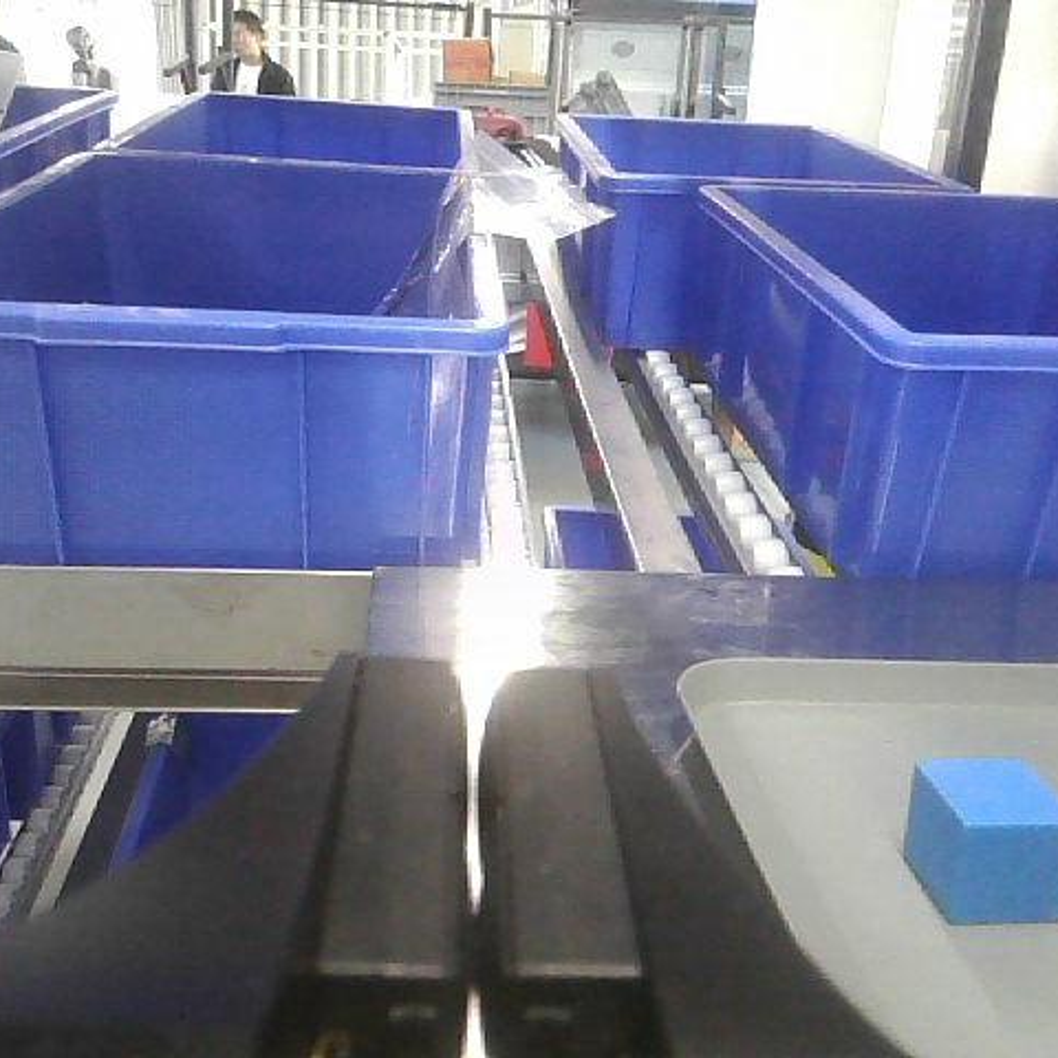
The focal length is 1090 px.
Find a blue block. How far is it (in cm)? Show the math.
Location: (990, 836)
Edges: (991, 759), (991, 922)
Size in pixels = 922 − 759 = 163 px
Physical size ≈ 4.9 cm
Depth = focal length × physical size ÷ size in pixels = 1090 × 4.9 ÷ 163 = 32.8 cm
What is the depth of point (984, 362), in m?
0.56
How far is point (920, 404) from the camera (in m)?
0.58
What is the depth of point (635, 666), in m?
0.49
